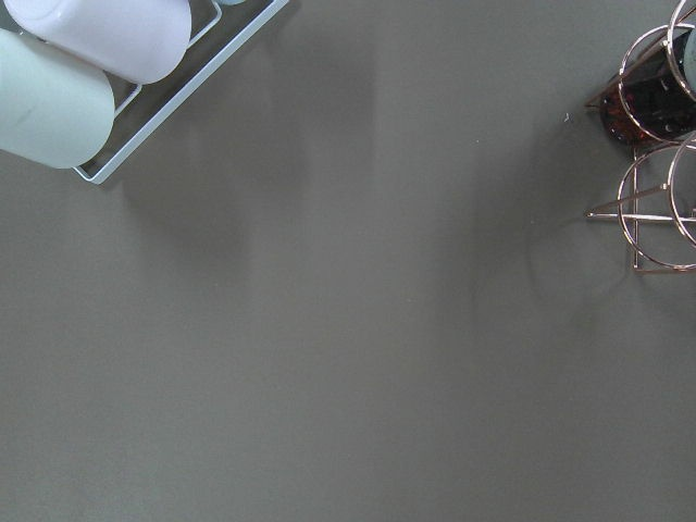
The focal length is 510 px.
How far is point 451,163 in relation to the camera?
41.5 cm

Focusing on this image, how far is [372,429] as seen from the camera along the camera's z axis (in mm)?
409

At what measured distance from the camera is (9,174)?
16.61 inches

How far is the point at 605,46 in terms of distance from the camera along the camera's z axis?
41.5 cm

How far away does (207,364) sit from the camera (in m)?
0.413

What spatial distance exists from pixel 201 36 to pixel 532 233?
1.037 ft

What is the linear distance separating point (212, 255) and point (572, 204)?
0.975 ft

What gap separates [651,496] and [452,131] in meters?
0.335

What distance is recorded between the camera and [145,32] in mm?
300

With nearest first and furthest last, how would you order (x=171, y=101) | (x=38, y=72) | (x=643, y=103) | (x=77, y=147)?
1. (x=38, y=72)
2. (x=77, y=147)
3. (x=643, y=103)
4. (x=171, y=101)

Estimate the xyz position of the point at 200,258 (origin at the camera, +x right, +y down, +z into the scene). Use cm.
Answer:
(-12.2, -0.5, 41.6)

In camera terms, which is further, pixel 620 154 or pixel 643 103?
pixel 620 154

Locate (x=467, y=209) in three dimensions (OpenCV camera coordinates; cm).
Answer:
(9.7, -4.5, 41.3)

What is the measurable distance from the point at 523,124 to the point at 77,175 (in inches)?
14.62

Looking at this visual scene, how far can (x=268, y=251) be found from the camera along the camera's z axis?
41.5 centimetres

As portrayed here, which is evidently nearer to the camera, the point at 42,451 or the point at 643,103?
the point at 643,103

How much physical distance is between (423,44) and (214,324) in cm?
28.8

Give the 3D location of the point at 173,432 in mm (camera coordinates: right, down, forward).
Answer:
(-143, 137, 412)

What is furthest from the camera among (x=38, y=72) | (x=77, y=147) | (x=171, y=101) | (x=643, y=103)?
(x=171, y=101)

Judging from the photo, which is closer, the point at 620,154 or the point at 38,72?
the point at 38,72

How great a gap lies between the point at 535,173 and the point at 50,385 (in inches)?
17.09

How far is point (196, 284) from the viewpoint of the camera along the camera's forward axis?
16.36 inches

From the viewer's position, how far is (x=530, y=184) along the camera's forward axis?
1.356ft
